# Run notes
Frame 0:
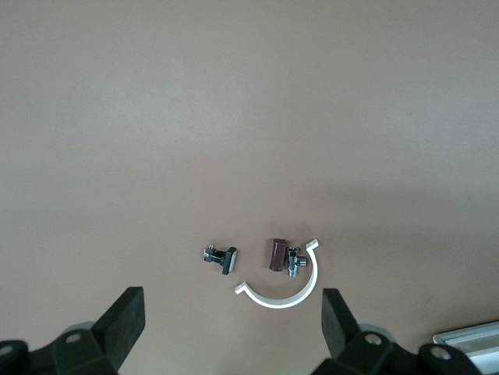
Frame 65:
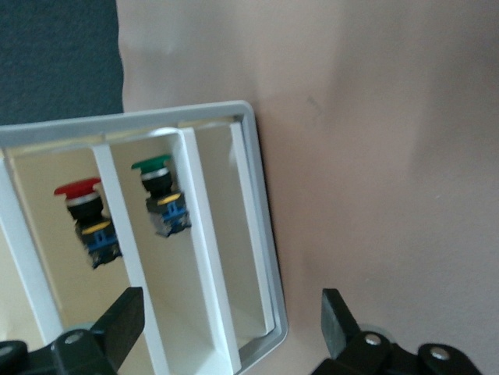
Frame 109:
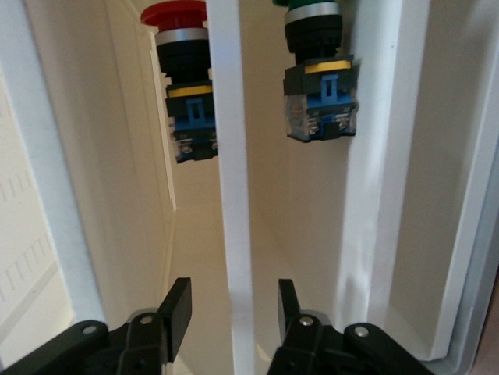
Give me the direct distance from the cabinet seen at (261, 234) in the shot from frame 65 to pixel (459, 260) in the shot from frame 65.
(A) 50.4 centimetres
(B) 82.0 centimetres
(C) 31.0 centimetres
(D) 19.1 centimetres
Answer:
D
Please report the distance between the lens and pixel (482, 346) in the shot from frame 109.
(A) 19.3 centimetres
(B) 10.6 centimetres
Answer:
A
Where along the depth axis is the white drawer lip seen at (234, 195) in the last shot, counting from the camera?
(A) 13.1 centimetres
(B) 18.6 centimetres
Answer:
A
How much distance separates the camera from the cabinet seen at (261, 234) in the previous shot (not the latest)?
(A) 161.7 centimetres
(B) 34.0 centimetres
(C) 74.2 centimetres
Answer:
B
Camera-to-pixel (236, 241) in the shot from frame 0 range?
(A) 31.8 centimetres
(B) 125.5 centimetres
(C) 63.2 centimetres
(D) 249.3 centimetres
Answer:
C
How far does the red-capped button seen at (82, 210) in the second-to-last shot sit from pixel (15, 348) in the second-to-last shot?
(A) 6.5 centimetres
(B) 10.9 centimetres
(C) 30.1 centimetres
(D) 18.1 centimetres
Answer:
D
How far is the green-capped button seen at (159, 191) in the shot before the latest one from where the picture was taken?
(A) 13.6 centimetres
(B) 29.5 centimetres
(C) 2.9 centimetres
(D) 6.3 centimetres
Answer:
B
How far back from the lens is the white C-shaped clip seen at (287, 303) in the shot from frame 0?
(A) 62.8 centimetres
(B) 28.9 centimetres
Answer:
A
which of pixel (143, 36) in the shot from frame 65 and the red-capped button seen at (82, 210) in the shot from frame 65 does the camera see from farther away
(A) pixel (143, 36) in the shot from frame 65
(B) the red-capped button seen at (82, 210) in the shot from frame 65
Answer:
A
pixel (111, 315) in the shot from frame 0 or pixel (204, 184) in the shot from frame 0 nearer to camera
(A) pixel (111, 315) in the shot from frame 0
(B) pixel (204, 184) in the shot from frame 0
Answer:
A
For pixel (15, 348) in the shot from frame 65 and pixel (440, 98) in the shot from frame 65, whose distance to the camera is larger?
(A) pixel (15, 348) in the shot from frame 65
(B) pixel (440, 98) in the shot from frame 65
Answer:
B
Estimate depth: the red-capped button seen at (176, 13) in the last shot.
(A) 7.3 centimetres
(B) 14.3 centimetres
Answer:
B
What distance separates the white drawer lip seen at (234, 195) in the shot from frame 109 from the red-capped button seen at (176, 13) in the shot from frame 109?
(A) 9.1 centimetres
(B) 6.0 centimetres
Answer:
A
